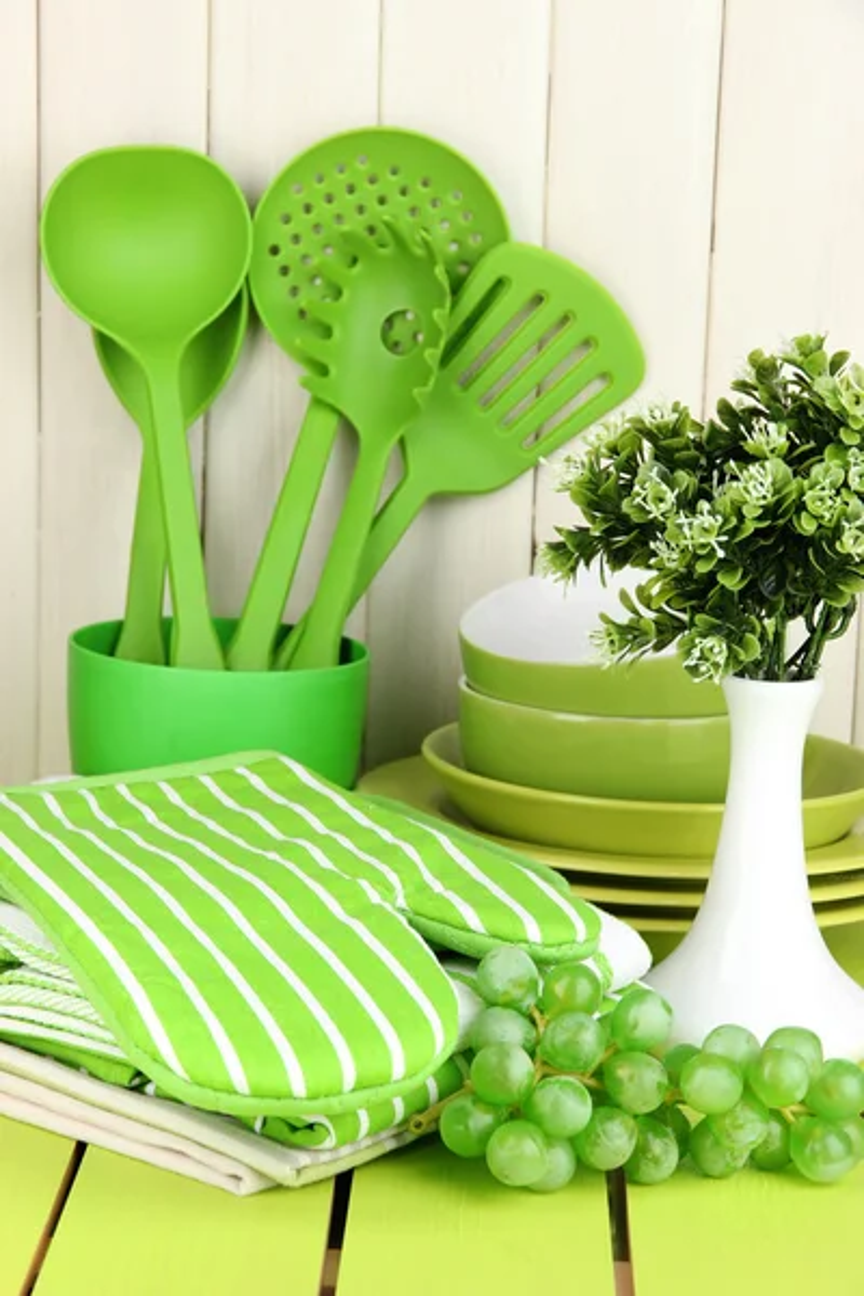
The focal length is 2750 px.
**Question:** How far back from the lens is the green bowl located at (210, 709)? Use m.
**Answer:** 1.18 metres.

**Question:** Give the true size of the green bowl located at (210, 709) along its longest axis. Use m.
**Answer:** Roughly 0.13 metres.

